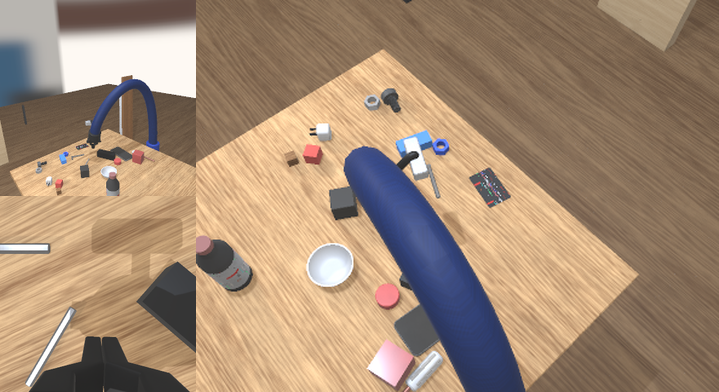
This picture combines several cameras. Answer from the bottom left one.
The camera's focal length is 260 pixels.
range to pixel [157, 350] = 8.9 in
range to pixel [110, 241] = 9.1 in
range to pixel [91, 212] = 9.1 in
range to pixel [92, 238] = 9.1 in
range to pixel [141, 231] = 9.1 in
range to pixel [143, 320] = 9.0 in
